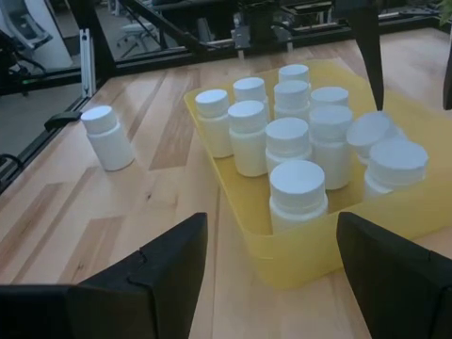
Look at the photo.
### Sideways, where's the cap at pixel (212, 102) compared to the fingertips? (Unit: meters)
In the left-right direction, the cap at pixel (212, 102) is displaced from the claw by 0.045 meters left.

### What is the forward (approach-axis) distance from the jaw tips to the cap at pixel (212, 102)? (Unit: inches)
In the gripper's forward direction, the gap from the tips to the cap at pixel (212, 102) measures 9.0 inches.

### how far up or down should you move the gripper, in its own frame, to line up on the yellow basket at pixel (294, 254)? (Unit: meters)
The TCP, moving up or down in gripper coordinates to center on the yellow basket at pixel (294, 254), needs to go 0.060 meters down.

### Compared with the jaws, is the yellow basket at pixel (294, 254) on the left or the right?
Compared with the jaws, the yellow basket at pixel (294, 254) is off to the right.

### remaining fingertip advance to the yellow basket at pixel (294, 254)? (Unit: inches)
Along the tool axis, the yellow basket at pixel (294, 254) sits beyond the tool tip by 2.5 inches.

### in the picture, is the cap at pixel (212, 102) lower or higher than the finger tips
The cap at pixel (212, 102) is higher in the picture.

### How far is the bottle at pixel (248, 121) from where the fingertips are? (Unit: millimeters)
Distance from the claw tips to the bottle at pixel (248, 121) is estimated at 188 millimeters.

